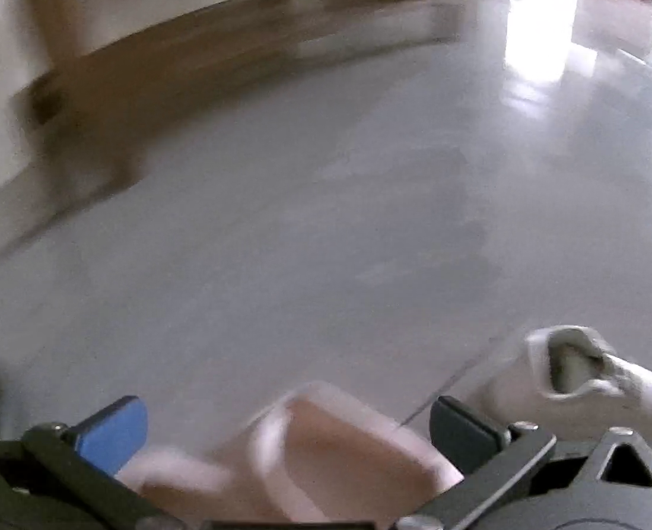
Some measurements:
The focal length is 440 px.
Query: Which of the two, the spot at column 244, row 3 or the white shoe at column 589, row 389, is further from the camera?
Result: the spot at column 244, row 3
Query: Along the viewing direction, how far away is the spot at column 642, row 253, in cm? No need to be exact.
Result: about 35 cm
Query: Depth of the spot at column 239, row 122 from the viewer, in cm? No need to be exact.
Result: about 55 cm
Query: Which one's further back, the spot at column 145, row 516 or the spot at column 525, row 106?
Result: the spot at column 525, row 106
